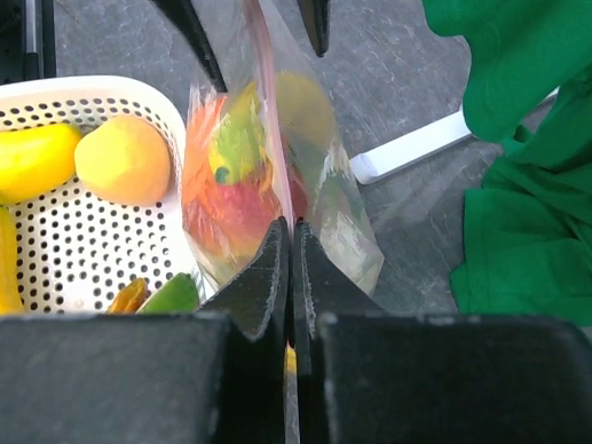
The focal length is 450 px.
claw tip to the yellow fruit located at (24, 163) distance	0.34m
